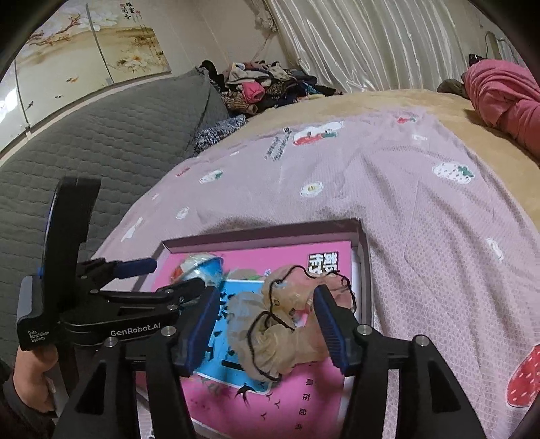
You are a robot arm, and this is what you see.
- Quick check: how far is the box near (363, 270) from the grey quilted cushion near (101, 145)? Answer in a sentence.
- Going straight from the box near (363, 270) to the grey quilted cushion near (101, 145) covers 37.9 inches.
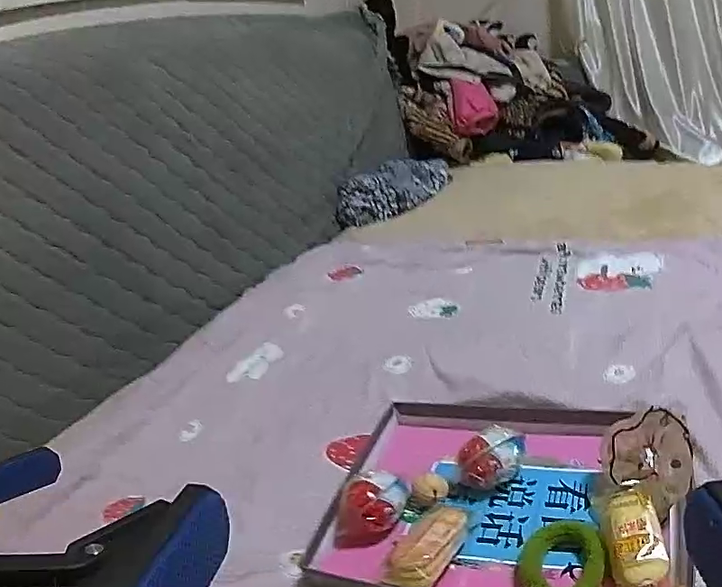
- Quick check: how far is the surface at (450, 49) from the surface at (658, 467)? Answer in a sentence.
- Going straight from the surface at (450, 49) to the surface at (658, 467) covers 75.1 inches.
